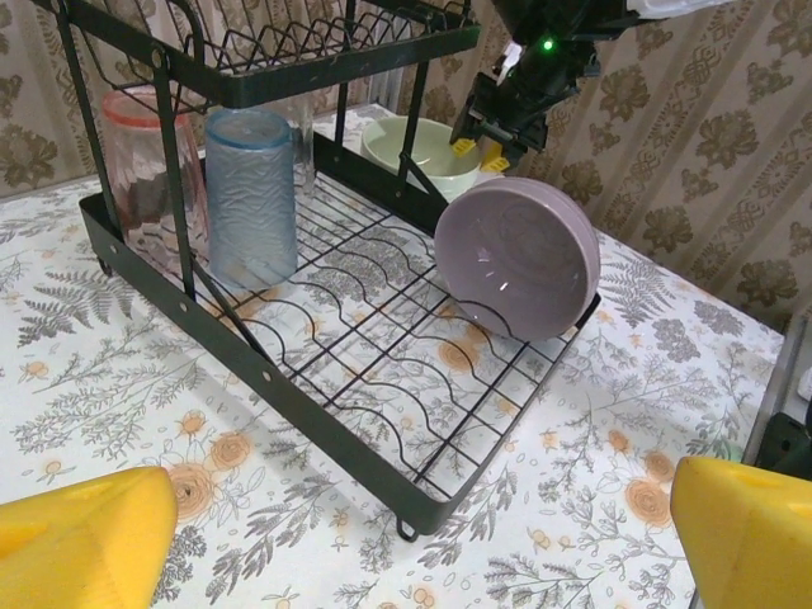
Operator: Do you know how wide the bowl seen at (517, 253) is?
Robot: It measures about 15.4 centimetres.
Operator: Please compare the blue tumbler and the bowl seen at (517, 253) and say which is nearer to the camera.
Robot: The blue tumbler sits closer.
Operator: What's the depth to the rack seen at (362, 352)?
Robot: 45.9 centimetres, roughly.
